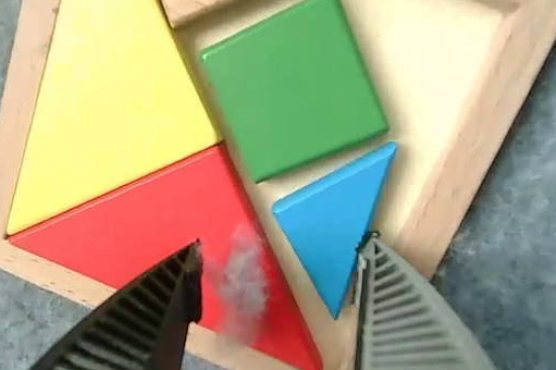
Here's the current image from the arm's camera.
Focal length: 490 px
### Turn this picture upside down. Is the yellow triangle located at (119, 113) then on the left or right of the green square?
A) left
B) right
B)

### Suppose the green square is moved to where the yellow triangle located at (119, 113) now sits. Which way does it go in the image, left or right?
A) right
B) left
B)

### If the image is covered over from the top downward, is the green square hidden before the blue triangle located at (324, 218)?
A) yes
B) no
A)

